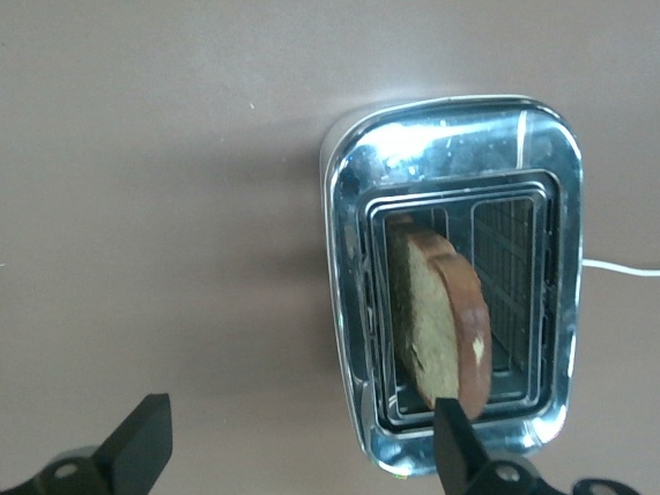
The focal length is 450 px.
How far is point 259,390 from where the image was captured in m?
0.496

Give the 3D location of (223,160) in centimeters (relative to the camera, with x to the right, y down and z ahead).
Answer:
(-10.0, -8.2, 42.2)

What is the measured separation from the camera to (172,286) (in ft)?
1.494

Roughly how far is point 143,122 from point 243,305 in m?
0.201

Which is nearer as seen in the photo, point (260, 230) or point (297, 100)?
point (297, 100)

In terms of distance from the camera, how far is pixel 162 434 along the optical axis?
0.144 m

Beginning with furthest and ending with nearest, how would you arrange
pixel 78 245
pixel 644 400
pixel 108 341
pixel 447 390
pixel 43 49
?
pixel 644 400 → pixel 108 341 → pixel 78 245 → pixel 43 49 → pixel 447 390

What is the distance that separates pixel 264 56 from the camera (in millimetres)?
398

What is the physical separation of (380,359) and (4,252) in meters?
0.388

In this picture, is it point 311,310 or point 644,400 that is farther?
point 644,400

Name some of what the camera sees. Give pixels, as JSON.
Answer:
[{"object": "white cord", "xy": [646, 272]}]

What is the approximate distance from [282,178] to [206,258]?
0.111m

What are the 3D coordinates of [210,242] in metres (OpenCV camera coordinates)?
(-0.118, -0.005, 0.444)

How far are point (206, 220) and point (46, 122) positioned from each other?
165mm

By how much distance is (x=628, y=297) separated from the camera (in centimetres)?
48.5

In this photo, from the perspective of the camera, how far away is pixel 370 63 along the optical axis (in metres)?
0.404

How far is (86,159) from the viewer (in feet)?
1.365

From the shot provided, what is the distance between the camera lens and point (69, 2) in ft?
1.246
